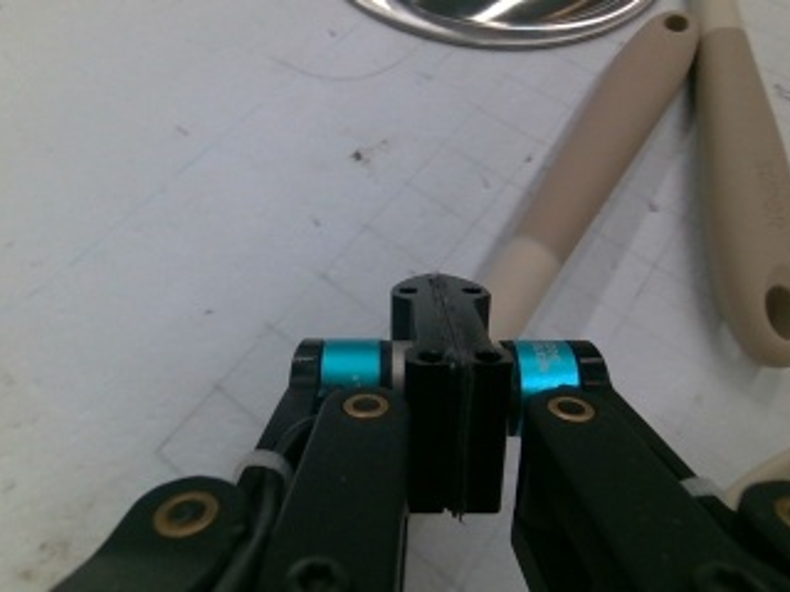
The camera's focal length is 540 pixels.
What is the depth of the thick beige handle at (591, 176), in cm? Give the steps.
True span: about 1.8 cm
Edges: (559, 155), (610, 189)
Span in the image = sqrt((610 - 559)^2 + (189 - 155)^2) = 61 px
Depth = focal length * true span / span in the image = 540 * 1.8 / 61 = 15.9 cm
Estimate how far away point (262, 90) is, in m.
0.179
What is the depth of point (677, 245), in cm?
15.2
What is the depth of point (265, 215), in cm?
15.5
